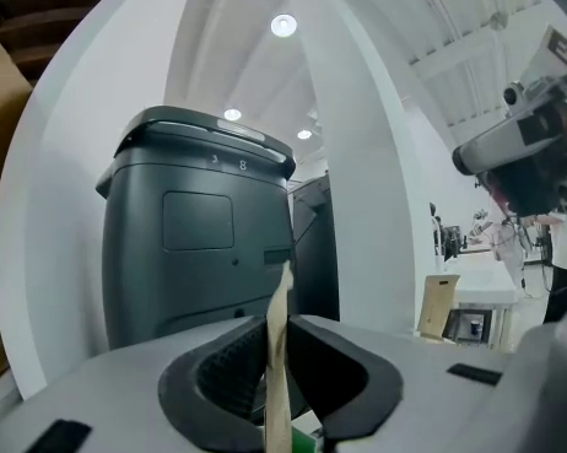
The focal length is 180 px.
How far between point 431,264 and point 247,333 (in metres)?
0.56

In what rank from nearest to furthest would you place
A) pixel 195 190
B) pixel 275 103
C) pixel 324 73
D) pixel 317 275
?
pixel 195 190 < pixel 324 73 < pixel 317 275 < pixel 275 103

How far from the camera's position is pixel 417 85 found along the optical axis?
4.975ft

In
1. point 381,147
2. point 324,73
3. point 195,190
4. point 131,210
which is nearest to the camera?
point 131,210

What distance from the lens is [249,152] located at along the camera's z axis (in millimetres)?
467

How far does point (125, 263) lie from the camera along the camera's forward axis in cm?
26.8

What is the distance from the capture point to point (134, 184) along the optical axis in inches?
11.46

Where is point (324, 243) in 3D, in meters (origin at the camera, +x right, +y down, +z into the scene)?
(0.179, 0.075, 0.795)

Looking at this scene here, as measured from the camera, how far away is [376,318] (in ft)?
1.47

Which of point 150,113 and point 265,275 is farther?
point 265,275

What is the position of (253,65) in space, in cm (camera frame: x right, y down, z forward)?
(-54.0, -303.4, 279.9)

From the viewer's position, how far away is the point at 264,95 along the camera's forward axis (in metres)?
3.55

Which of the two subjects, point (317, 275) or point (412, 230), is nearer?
point (412, 230)

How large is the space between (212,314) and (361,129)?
600 mm

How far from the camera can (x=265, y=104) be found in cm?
383.2

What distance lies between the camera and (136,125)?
0.28 m

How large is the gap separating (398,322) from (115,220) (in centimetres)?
66.2

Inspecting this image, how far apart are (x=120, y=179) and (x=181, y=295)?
0.26 metres

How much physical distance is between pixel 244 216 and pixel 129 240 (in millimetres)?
253

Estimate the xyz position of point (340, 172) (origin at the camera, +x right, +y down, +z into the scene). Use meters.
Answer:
(0.175, -0.164, 0.542)

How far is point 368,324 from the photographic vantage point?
1.531 ft

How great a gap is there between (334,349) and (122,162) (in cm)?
44.9

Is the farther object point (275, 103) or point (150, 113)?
point (275, 103)
